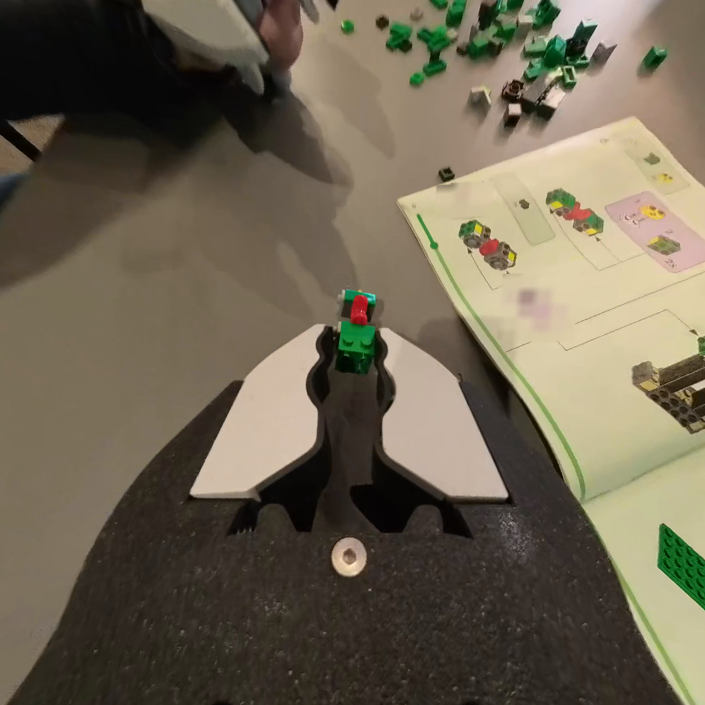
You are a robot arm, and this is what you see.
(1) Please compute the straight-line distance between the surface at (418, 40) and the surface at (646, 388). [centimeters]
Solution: 28.9
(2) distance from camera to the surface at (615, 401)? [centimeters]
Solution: 13.6
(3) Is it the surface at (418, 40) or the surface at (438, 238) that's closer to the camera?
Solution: surface at (438, 238)
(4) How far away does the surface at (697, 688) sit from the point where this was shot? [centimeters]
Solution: 11.7
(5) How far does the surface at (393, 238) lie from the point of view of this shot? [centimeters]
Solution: 18.3
